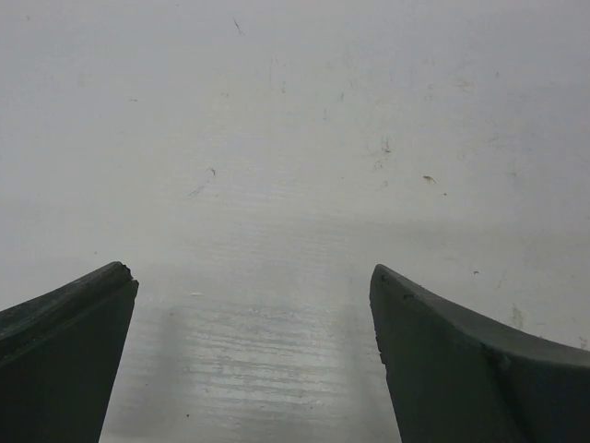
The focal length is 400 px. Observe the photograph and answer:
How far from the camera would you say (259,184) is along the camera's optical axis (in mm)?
214

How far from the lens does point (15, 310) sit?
8.7 centimetres

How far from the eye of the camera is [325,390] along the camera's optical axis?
0.17 meters

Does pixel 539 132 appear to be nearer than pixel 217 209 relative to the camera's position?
No

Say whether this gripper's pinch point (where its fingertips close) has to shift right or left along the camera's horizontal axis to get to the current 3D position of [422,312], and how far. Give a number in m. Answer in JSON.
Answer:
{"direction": "right", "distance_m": 0.051}

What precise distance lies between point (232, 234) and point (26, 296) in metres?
0.10

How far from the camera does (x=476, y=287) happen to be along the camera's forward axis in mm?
193

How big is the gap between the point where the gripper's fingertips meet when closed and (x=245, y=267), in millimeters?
46

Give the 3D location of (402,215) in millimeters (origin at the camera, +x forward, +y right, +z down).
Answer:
(209, 54, -3)

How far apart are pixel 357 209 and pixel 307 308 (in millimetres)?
59

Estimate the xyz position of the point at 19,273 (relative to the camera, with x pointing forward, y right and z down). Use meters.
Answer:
(0.185, -0.136, 0.026)

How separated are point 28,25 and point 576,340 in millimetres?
375

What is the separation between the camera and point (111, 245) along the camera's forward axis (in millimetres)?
194

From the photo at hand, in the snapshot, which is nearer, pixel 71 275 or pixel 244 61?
pixel 71 275

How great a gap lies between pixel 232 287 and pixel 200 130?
0.10m

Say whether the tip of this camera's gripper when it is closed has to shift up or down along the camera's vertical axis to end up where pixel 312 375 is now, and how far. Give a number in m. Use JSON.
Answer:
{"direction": "down", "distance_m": 0.048}

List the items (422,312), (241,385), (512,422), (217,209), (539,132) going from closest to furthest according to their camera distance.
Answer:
(512,422) → (422,312) → (241,385) → (217,209) → (539,132)

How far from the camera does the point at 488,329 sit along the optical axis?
92mm

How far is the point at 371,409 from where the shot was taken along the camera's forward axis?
168 mm

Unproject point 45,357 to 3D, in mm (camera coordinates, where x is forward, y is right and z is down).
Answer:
(80, -54, 29)

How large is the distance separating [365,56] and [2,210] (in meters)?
0.23

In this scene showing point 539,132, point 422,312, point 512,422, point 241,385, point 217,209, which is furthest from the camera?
point 539,132

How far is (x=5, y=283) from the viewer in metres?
0.18

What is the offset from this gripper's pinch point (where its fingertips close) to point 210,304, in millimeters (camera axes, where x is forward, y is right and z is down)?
(36, -22, 20)

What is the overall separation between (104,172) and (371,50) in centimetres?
18.2

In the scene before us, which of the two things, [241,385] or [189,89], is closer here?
[241,385]

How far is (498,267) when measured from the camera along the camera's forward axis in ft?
0.65
